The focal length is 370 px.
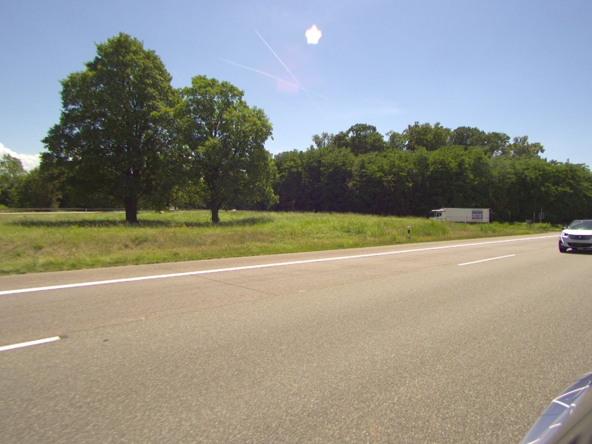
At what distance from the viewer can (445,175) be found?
7924cm

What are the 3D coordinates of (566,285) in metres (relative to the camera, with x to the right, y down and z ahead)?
(6.03, 1.36, 8.72)

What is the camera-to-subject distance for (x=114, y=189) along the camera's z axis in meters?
30.0

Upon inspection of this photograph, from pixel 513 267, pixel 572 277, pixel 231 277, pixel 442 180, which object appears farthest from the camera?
pixel 442 180

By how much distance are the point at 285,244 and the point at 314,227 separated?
865cm

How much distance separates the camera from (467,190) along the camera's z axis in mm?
80871

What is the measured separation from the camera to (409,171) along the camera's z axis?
80.6 meters

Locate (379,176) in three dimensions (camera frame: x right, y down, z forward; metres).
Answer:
(17.30, -9.16, 78.77)

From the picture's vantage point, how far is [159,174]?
3775 cm

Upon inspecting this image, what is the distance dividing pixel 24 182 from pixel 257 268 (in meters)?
85.2

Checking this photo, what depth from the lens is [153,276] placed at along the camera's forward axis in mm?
9086

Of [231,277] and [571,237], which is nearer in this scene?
[231,277]

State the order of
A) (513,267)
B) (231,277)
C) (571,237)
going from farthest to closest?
1. (571,237)
2. (513,267)
3. (231,277)

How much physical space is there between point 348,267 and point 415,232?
15.5 m

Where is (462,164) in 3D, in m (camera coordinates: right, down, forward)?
(35.35, -11.73, 81.05)

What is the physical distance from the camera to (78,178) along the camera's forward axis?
118 ft

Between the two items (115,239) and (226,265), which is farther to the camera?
(115,239)

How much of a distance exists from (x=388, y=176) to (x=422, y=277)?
71372 millimetres

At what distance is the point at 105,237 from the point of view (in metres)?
15.4

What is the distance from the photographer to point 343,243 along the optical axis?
64.3 ft

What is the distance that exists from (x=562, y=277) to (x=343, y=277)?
551cm

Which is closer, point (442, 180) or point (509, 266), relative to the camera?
point (509, 266)

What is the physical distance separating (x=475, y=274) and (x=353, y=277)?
10.8 ft
